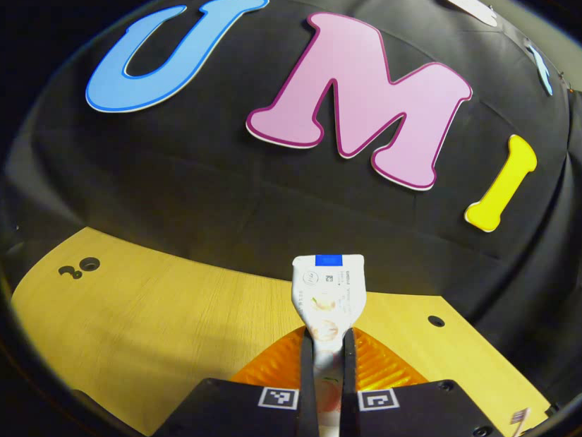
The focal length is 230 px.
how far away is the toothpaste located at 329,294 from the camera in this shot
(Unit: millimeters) around 122mm
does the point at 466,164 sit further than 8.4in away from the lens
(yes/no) yes
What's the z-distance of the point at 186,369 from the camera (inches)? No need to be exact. around 8in
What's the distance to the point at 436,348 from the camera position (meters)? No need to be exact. around 0.33m
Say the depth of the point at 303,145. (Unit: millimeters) around 343mm
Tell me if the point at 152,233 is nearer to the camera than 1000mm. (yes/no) yes
